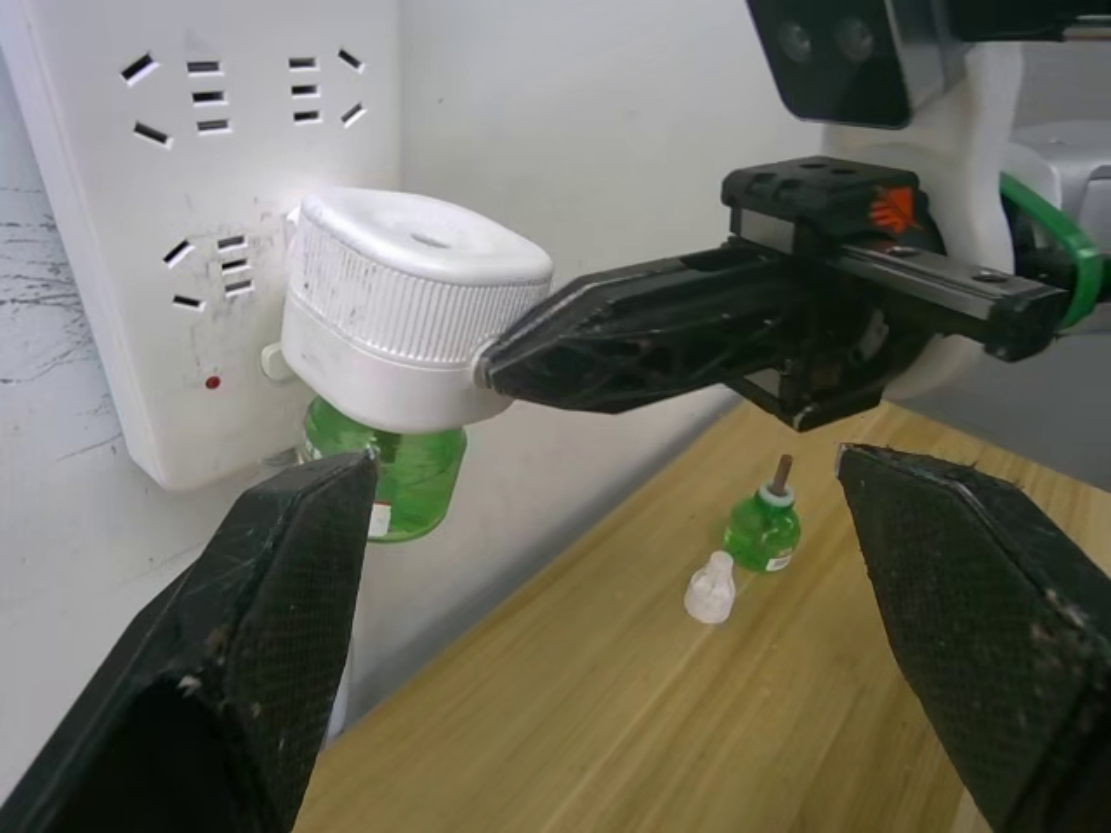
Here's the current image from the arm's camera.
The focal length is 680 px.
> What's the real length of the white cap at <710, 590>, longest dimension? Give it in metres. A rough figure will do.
Roughly 0.04 metres.
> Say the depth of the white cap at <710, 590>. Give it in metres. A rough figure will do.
Close to 0.37 metres.
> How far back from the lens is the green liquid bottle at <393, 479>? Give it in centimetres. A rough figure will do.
Its depth is about 17 centimetres.
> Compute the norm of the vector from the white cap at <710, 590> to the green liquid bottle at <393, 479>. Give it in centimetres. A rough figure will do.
Estimated: 25 centimetres.
